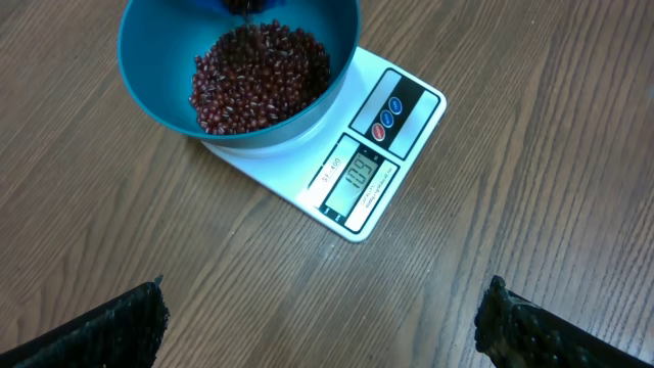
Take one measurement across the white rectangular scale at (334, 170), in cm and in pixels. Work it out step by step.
Actual size ≈ 15.1 cm
Opposite edges: (282, 196), (371, 53)
Apparent size = sqrt((371 - 282)^2 + (196 - 53)^2) = 168 px
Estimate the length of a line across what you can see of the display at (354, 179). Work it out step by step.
Actual size ≈ 5.0 cm
Opposite edges: (335, 210), (367, 159)
Apparent size = sqrt((367 - 335)^2 + (210 - 159)^2) = 60 px
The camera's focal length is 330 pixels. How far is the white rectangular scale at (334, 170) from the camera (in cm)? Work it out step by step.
Distance = focal length * actual size / apparent size = 330 * 15.1 / 168 = 29.7 cm
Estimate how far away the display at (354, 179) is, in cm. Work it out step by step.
Distance = focal length * actual size / apparent size = 330 * 5.0 / 60 = 27.5 cm
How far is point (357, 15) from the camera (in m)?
0.214
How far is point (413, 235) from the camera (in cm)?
27.7
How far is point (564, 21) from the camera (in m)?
0.316
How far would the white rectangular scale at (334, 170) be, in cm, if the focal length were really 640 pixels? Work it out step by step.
Distance = focal length * actual size / apparent size = 640 * 15.1 / 168 = 57.5 cm
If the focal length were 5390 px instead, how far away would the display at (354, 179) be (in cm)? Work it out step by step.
Distance = focal length * actual size / apparent size = 5390 * 5.0 / 60 = 449.2 cm
